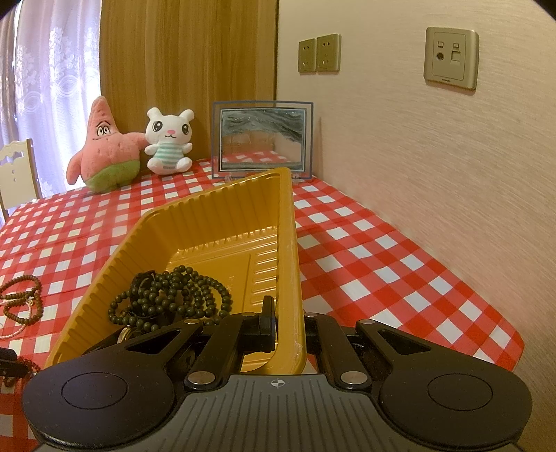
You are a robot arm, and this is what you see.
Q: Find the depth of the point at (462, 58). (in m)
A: The camera is 0.201 meters from the point at (462, 58).
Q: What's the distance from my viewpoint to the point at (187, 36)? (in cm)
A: Depth: 50.7 centimeters.
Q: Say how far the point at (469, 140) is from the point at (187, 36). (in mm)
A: approx 690 millimeters
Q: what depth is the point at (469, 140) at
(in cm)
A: Approximately 24.3 centimeters.
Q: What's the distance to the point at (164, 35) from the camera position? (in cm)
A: Its depth is about 47.8 centimeters.
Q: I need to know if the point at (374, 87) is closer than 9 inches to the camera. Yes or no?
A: no
